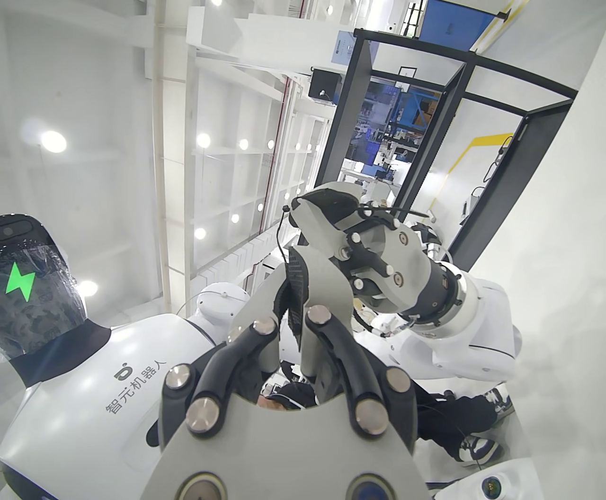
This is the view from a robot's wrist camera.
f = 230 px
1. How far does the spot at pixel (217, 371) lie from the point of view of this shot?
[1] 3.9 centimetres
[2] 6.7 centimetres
[2] 6.7 centimetres
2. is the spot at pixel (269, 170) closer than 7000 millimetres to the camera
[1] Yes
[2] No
[1] Yes
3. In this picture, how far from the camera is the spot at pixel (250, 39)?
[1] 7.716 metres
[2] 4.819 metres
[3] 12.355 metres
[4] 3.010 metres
[4] 3.010 metres
